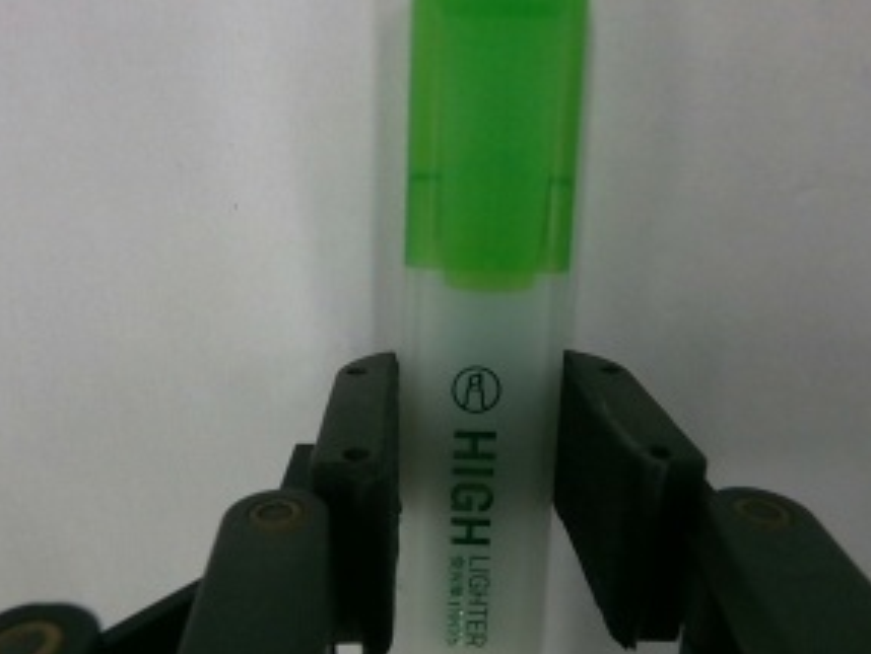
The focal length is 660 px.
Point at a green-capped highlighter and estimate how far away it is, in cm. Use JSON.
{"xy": [497, 59], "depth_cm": 7.6}
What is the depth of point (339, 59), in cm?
10.0
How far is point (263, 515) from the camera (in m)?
0.070
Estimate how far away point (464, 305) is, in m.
0.083
